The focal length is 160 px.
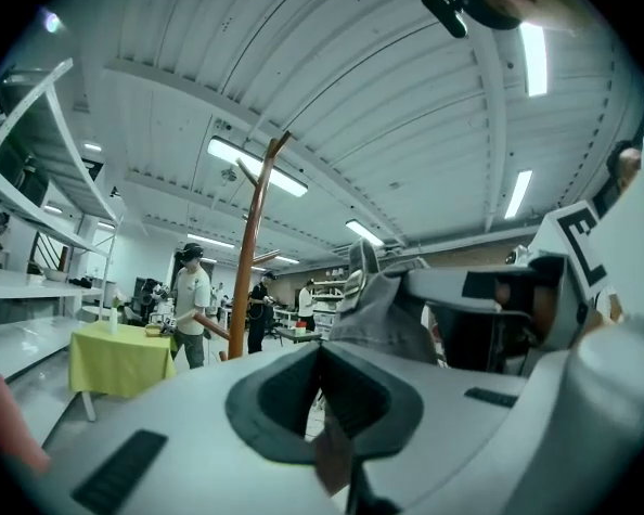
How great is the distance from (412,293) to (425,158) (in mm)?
2287

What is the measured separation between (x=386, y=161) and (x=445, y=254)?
2821 mm

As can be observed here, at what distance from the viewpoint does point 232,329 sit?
29.8 cm

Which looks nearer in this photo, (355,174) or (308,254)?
(355,174)

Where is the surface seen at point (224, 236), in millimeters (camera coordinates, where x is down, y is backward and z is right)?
(-580, -4025, -2624)

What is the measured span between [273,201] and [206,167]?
1.19 meters

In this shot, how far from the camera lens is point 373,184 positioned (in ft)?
7.24

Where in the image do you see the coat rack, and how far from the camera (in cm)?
(245, 261), 34.0 cm

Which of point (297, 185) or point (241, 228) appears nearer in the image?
point (297, 185)

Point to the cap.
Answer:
[388, 306]

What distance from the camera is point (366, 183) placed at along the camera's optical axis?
86.49 inches

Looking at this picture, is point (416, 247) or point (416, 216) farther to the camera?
point (416, 247)

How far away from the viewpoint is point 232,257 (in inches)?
194.81

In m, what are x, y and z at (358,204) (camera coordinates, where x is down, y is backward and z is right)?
(-0.796, -2.363, 0.542)

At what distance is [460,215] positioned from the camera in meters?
2.59

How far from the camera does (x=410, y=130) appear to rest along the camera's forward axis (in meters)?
1.34

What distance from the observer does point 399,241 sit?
138.21 inches

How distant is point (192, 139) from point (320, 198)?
1.98 meters

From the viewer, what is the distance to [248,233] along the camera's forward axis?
0.36 meters
